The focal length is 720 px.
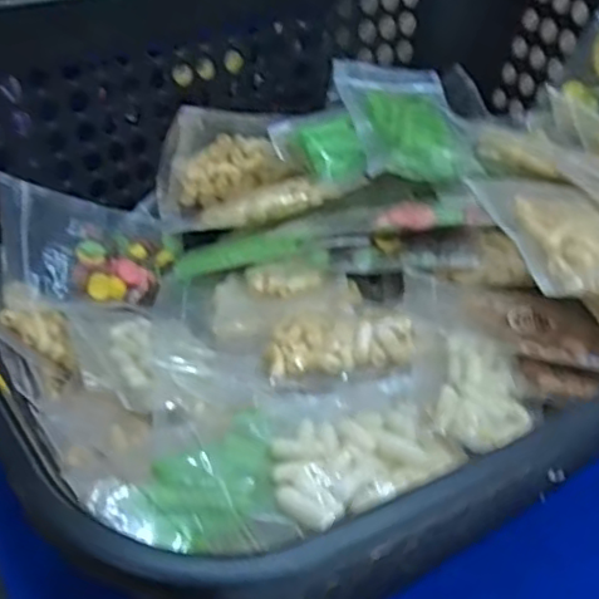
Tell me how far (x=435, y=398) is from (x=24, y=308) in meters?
0.310

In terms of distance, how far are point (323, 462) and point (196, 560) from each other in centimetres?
15.9

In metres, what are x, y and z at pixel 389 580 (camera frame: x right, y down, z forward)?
(0.068, 0.211, 0.507)

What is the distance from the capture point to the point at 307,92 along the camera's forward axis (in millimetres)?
682

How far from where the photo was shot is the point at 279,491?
0.370 metres

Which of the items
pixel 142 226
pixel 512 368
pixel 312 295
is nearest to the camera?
pixel 512 368

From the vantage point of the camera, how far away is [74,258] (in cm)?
58.0

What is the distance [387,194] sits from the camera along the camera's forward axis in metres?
0.642

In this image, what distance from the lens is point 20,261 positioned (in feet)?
1.796

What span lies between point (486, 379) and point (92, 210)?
0.347 metres

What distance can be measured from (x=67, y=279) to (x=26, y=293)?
0.119 ft

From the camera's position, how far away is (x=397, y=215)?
55.0cm

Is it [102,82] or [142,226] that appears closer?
[102,82]

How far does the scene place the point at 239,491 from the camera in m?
0.367

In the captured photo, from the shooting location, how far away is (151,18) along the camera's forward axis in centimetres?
56.9

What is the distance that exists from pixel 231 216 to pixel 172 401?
19.8 cm

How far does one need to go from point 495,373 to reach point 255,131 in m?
0.317

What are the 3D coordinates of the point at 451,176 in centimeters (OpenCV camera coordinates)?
(11.9, -9.1, 57.8)

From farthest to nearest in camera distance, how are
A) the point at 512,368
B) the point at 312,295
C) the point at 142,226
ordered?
the point at 142,226
the point at 312,295
the point at 512,368

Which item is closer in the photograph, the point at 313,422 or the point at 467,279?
the point at 313,422

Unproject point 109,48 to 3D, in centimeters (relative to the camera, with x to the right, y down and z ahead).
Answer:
(-13.6, -17.6, 56.1)

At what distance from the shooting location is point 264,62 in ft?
2.114
